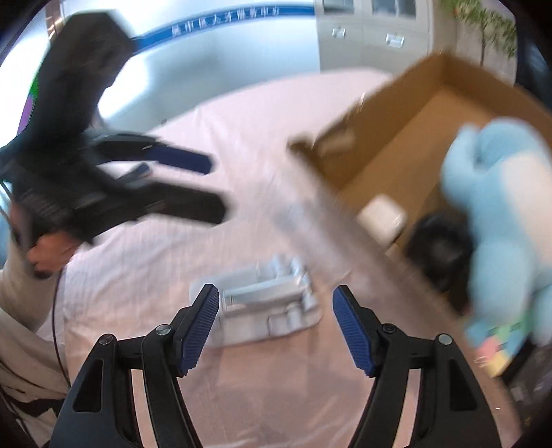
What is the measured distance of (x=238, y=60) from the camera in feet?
3.54

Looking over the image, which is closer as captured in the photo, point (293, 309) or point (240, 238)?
point (293, 309)

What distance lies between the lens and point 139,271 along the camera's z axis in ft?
0.69

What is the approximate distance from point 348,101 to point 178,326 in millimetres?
539

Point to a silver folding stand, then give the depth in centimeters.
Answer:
(266, 308), 15.4 centimeters

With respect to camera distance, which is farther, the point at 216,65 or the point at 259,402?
the point at 216,65

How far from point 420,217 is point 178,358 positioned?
220mm

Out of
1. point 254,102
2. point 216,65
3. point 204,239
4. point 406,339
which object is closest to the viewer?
point 406,339

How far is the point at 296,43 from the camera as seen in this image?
1073 mm

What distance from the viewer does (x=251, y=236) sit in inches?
8.65

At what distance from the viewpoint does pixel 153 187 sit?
0.09m

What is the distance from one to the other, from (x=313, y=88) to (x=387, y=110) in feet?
1.43

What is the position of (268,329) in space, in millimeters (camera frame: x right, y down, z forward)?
(-5, 77, 149)

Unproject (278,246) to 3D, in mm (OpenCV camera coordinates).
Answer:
(5, 19, 207)

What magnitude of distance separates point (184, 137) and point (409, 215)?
44.9 cm

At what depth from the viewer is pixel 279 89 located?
0.55 metres

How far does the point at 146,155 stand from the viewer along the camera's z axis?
0.14 m

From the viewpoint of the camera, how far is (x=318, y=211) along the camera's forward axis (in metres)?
0.23
